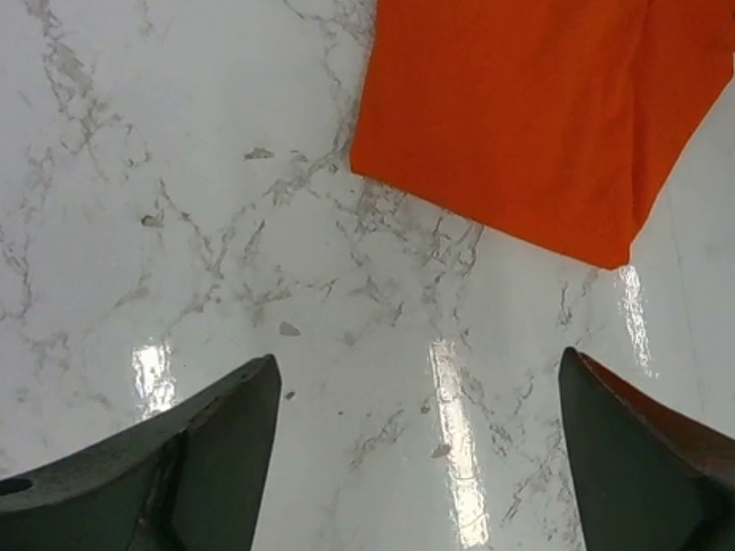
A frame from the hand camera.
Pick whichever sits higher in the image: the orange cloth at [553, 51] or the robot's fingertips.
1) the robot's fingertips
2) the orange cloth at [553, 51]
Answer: 2
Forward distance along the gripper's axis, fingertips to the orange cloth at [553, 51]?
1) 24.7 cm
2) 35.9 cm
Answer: 1
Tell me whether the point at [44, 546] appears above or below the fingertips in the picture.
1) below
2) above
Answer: 1
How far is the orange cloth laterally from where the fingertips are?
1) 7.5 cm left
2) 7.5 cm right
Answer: 2
